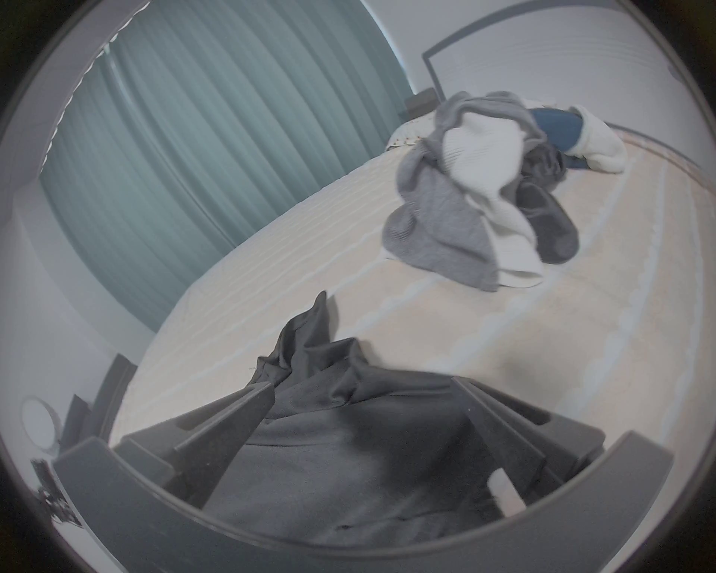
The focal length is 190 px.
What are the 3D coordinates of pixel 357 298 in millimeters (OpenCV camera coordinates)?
(0, 13, 216)

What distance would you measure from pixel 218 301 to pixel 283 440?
49.8cm

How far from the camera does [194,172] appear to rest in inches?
36.97

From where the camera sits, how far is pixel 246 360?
236mm

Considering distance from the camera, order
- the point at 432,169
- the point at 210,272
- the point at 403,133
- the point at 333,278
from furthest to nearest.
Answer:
1. the point at 210,272
2. the point at 403,133
3. the point at 333,278
4. the point at 432,169

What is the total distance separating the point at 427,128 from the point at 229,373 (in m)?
0.950

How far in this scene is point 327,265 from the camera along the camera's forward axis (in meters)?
0.305

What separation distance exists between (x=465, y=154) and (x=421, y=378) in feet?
0.599

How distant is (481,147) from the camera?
118 mm

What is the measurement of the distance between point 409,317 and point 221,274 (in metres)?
0.840

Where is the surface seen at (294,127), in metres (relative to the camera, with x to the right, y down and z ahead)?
(-0.398, -1.006, 0.978)

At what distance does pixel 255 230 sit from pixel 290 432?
56.92 inches

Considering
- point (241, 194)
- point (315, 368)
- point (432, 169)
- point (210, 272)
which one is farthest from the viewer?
point (241, 194)

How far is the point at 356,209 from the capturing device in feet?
1.410

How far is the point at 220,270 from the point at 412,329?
95.8cm

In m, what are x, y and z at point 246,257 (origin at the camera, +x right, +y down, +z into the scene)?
(-0.415, -0.106, 0.660)

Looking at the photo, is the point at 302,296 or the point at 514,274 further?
the point at 302,296

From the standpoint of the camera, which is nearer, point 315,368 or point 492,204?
point 492,204

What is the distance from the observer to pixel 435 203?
0.538 ft

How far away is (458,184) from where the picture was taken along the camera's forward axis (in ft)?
0.522

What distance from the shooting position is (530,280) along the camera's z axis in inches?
4.94

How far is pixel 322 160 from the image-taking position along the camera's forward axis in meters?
1.141
